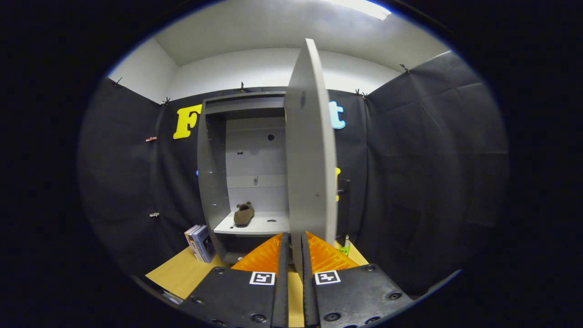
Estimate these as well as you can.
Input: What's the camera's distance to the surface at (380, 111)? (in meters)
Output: 0.852 m
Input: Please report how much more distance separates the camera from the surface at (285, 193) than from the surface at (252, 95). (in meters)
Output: 0.313 m
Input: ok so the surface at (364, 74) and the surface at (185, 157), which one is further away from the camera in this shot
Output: The surface at (364, 74)
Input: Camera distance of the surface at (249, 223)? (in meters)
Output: 0.579 m
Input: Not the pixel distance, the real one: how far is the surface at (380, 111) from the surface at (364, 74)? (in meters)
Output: 0.607 m
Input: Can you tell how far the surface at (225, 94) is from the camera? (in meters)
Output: 0.875 m
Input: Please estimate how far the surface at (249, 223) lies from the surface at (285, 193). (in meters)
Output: 0.287 m
